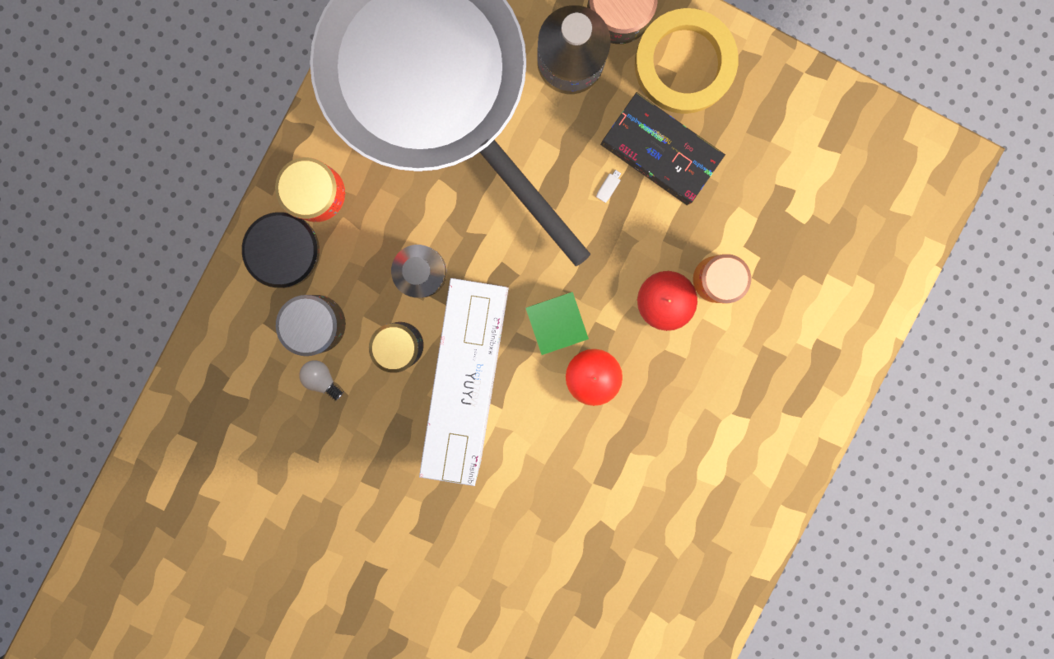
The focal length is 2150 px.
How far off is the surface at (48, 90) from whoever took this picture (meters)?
Around 3.20 m
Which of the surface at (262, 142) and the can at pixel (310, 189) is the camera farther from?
The surface at (262, 142)
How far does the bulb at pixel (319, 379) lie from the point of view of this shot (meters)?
Around 2.40 m
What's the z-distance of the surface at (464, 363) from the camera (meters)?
Around 2.14 m
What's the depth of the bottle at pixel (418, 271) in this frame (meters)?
Around 2.31 m
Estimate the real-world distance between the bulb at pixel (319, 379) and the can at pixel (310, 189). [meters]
Around 0.23 m
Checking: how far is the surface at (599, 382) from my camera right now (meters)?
Around 2.38 m
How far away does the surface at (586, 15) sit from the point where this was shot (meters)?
Around 2.22 m
